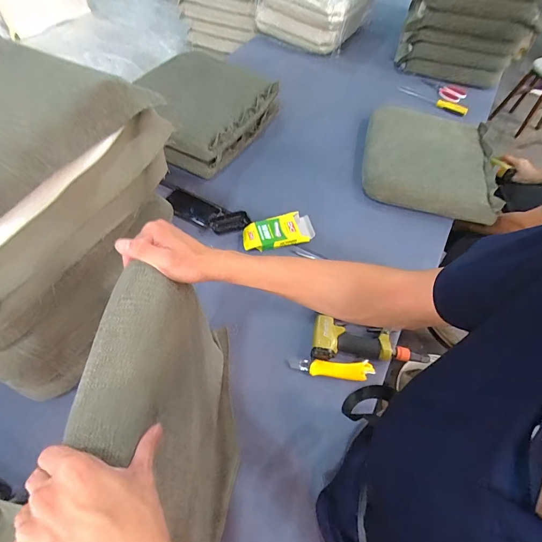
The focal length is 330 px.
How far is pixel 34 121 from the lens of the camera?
43.7cm

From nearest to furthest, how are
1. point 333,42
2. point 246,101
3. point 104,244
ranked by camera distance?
point 104,244, point 246,101, point 333,42

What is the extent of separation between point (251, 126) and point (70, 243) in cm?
73.0

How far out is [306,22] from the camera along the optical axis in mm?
1596

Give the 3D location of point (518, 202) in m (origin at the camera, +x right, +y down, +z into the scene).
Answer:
(0.918, -0.256, 1.235)

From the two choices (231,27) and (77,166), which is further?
(231,27)

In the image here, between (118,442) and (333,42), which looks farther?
(333,42)

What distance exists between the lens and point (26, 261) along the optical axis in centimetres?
45.0

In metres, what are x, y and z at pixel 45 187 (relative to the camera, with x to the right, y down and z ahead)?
(-0.301, -0.112, 0.444)

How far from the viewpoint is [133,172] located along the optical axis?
58.6 cm

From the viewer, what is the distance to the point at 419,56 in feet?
4.711

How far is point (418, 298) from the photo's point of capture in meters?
0.364

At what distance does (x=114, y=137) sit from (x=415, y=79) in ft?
4.898

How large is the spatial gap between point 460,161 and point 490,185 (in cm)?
12.0

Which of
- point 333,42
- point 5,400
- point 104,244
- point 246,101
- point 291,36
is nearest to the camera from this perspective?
point 104,244

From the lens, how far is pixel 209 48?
1.968 metres

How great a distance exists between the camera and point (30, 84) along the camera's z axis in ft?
1.581

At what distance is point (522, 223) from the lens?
0.986 meters

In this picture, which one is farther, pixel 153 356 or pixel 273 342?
pixel 273 342

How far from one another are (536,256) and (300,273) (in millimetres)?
232

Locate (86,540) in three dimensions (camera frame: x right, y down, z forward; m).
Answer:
(-0.122, 0.179, 0.221)

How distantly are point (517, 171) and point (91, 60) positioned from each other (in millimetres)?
2039

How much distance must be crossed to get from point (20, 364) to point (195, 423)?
0.993 ft
